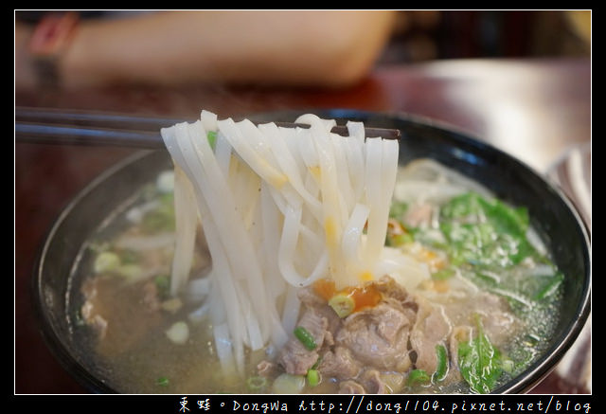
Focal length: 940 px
longest side of the bowl of noodle soup at (313, 265) (centimetres): 19.0
breadth of the sliced beef at (114, 313) (centimetres): 2.9
the bowl of noodle soup at (313, 265) depth from viewpoint (centimetres): 31.8
